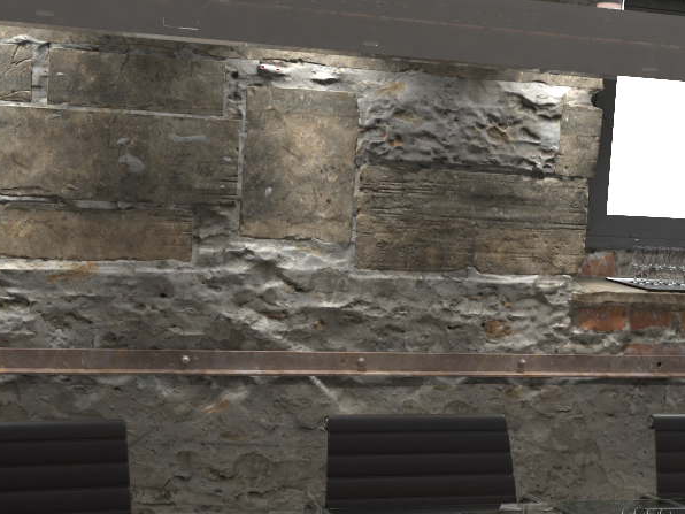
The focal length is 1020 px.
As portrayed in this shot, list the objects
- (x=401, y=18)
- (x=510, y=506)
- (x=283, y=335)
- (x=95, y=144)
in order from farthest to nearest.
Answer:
(x=283, y=335), (x=95, y=144), (x=510, y=506), (x=401, y=18)

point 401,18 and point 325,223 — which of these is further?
point 325,223

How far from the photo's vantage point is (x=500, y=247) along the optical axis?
3390 millimetres

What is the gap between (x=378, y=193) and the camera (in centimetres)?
325

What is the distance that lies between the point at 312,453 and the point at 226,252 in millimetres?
709

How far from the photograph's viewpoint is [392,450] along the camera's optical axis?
2.50 metres

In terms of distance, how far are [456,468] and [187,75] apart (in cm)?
140

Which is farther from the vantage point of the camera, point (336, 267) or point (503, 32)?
point (336, 267)

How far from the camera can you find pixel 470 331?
338 centimetres

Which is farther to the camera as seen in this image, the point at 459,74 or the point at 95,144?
the point at 459,74

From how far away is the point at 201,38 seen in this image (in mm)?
1549

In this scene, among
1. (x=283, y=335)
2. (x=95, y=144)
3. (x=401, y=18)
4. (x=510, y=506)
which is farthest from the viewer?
(x=283, y=335)

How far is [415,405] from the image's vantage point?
11.0 feet

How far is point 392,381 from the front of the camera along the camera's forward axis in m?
3.34

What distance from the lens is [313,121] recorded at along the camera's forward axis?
10.4 ft

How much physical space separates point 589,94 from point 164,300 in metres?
1.56

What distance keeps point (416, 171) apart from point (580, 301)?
730 mm

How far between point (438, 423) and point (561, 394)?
1074mm

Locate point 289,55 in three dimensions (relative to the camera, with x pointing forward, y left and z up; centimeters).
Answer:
(313, 17, 62)

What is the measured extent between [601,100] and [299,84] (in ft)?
4.27

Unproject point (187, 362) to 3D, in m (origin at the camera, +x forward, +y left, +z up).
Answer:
(3.10, 0.47, -0.32)

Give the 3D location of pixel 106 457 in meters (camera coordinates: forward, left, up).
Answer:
(2.28, 0.53, -0.45)

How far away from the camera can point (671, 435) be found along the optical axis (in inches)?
106
